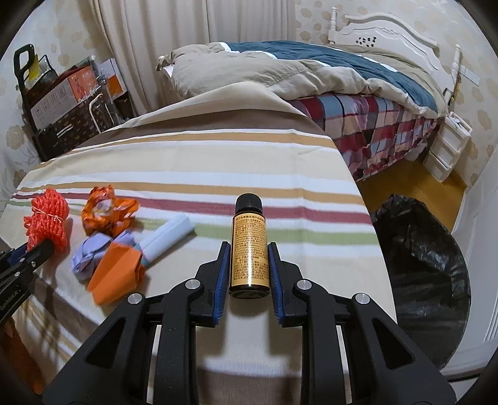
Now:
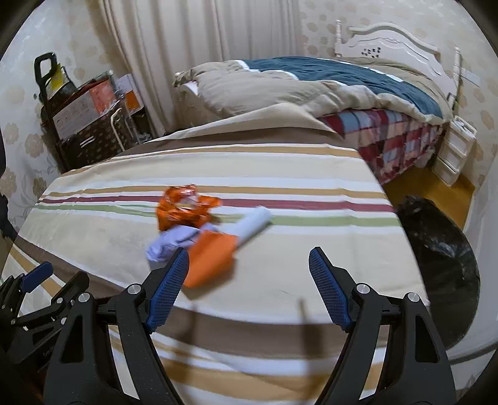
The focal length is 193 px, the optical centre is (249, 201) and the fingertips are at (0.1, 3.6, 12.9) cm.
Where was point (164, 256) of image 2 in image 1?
[78, 268]
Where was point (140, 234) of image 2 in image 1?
[75, 238]
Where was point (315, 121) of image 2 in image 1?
[281, 102]
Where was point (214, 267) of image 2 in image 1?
[118, 287]
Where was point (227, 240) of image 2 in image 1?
[133, 256]
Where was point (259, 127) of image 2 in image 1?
[215, 110]
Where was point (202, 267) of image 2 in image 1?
[106, 286]
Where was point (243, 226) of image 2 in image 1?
[160, 237]
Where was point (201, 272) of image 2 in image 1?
[107, 292]
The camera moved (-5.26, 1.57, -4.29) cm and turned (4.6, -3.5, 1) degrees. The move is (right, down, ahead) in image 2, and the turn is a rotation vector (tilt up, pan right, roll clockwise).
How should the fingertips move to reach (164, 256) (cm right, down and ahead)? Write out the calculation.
In image 1: (78, 268)
Lens distortion: too large to triangulate
Estimated depth ≈ 15.0 cm
Right of the camera ≈ -7.4 cm
Down from the camera ≈ 4.8 cm
Offset = (right, down, depth) - fingertips = (-7.4, 4.8, 15.0) - (0.1, 3.6, 12.9) = (-7.5, 1.2, 2.1) cm
Would the fingertips close on that exact spot? no
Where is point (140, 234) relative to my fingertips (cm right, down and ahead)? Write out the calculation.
In image 1: (75, 238)
Lens distortion: too large to triangulate
Estimated depth ≈ 18.9 cm
Right of the camera ≈ -12.3 cm
Down from the camera ≈ 3.7 cm
Offset = (right, down, depth) - fingertips = (-12.3, 3.7, 18.9) - (0.1, 3.6, 12.9) = (-12.4, 0.1, 6.0) cm
Would the fingertips close on that exact spot? no
